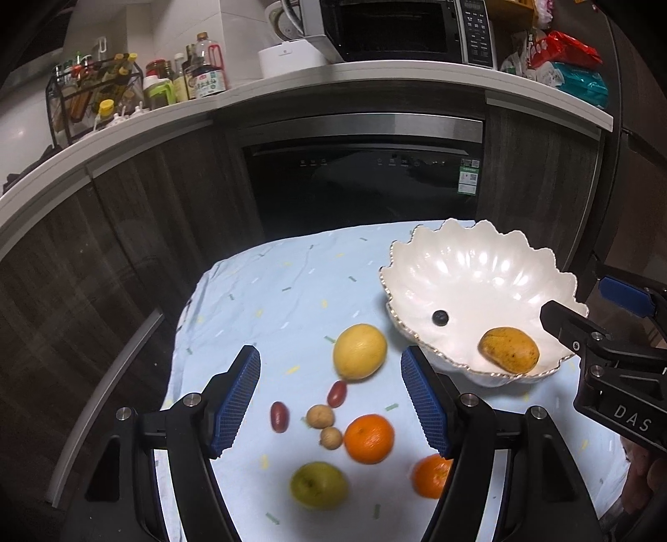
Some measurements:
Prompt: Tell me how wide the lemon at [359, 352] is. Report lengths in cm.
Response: Roughly 6 cm.

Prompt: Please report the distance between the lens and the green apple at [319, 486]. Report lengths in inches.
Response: 6 in, roughly.

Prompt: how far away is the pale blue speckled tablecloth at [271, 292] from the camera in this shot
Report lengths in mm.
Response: It's roughly 388 mm from the lens.

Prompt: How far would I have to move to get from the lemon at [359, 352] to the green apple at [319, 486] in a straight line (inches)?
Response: They're about 5 in apart.

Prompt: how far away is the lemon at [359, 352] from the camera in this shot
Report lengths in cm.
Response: The lemon at [359, 352] sits about 24 cm away.

